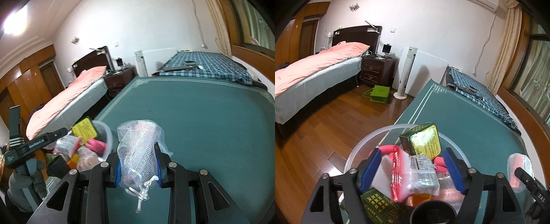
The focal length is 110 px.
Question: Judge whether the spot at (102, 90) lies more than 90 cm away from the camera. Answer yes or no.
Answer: Yes

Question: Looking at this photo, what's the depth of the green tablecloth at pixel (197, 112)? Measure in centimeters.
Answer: 25.9 cm

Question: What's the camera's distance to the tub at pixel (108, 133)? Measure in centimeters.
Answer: 24.4 cm

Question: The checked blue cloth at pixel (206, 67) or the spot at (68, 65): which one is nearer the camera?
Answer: The checked blue cloth at pixel (206, 67)

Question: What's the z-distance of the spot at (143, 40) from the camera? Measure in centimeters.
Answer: 142.4 cm

